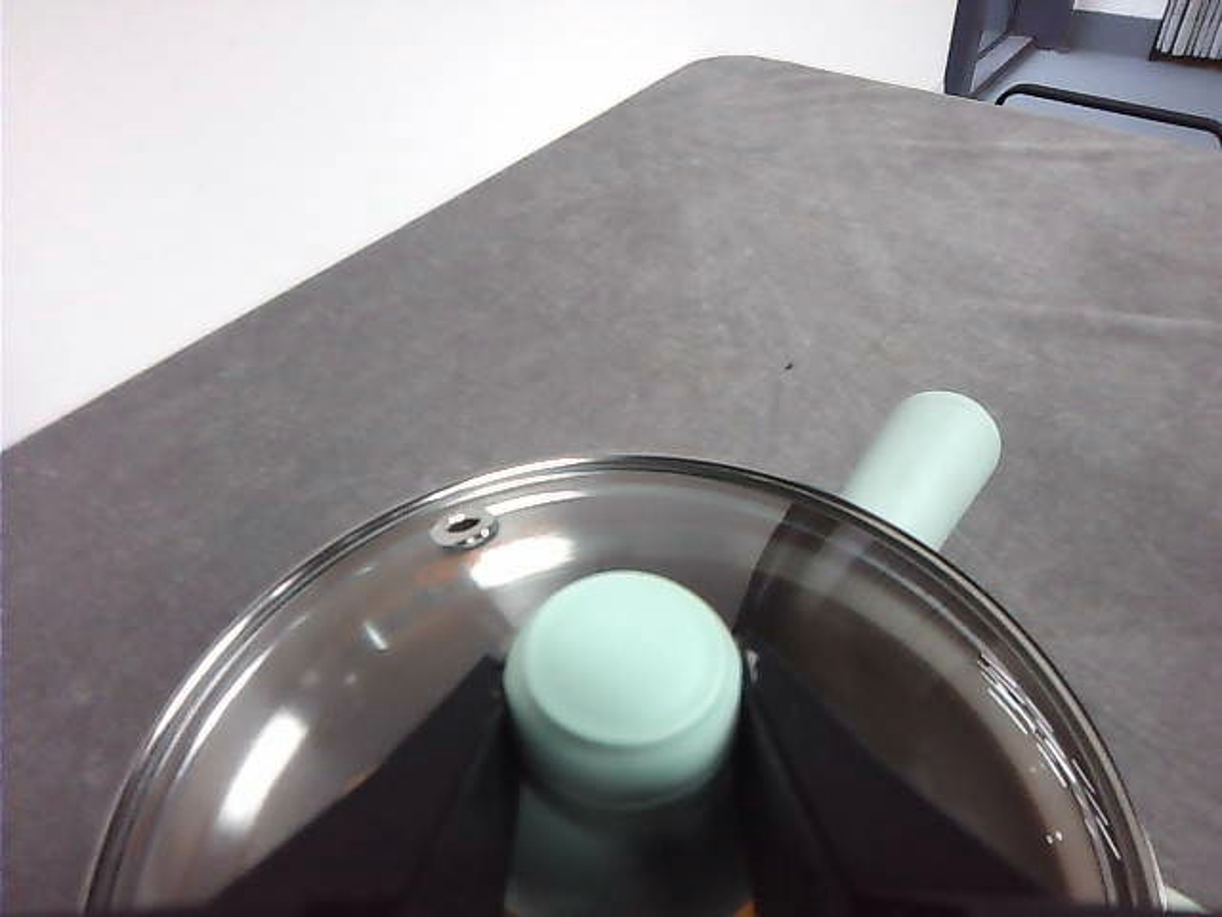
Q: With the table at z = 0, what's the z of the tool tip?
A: about 17.5 centimeters
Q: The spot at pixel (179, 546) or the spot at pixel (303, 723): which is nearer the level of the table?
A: the spot at pixel (179, 546)
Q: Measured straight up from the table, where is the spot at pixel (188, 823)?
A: about 14.4 centimeters
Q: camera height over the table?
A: about 28.2 centimeters
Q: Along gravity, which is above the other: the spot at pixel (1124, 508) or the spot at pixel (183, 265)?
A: the spot at pixel (183, 265)
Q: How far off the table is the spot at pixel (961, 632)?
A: about 14.0 centimeters
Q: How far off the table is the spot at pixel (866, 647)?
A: about 13.5 centimeters
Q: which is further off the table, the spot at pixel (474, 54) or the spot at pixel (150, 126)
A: the spot at pixel (150, 126)
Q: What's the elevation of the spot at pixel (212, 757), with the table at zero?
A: about 14.5 centimeters
